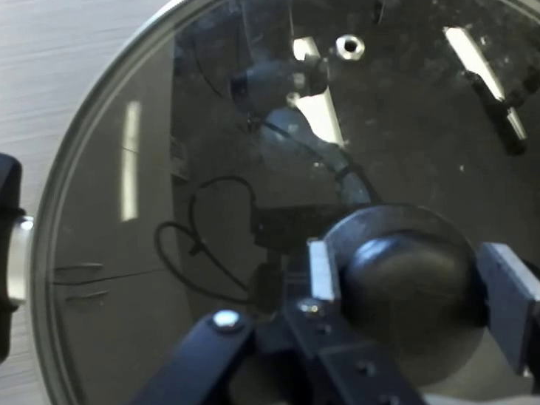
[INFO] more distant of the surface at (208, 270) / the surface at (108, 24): the surface at (108, 24)
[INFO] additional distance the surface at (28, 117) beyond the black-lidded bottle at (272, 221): no black-lidded bottle visible
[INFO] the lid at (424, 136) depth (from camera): 204 mm
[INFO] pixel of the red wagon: no red wagon visible
